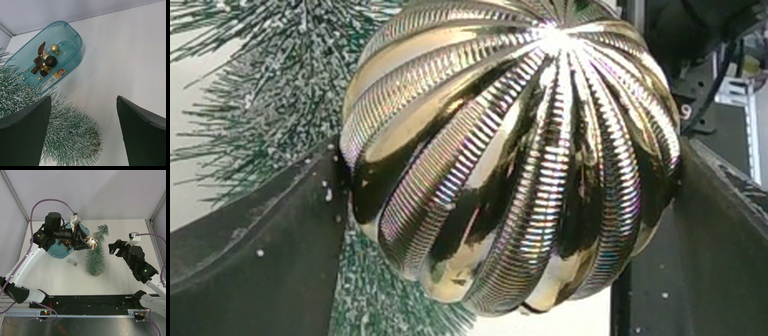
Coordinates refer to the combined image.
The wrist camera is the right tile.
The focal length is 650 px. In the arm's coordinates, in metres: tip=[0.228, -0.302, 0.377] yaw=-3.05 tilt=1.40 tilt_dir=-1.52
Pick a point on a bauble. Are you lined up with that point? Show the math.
Bauble: at (515, 140)
Going straight down, the gripper lands at: (515, 155)
Offset right in the image ~ -0.007 m
Offset up in the image ~ -0.007 m (measured parallel to the ground, though from here the point appears above the landing spot)
Image right, in the arm's axes = (cos(yaw), sin(yaw)) = (cos(-3.05), sin(-3.05)) = (-0.996, -0.091)
Image up, in the arm's axes = (-sin(yaw), cos(yaw)) = (0.091, -0.996)
Move = offset right * image right + offset up * image up = -0.007 * (-0.996, -0.091) + (-0.007) * (0.091, -0.996) = (0.006, 0.008) m
Goal = tip + move = (0.228, -0.302) + (0.006, 0.008) = (0.234, -0.294) m
Distance to move = sqrt(0.006**2 + 0.008**2) = 0.010 m
Lined up (within 0.02 m)? 0.010 < 0.02, so yes
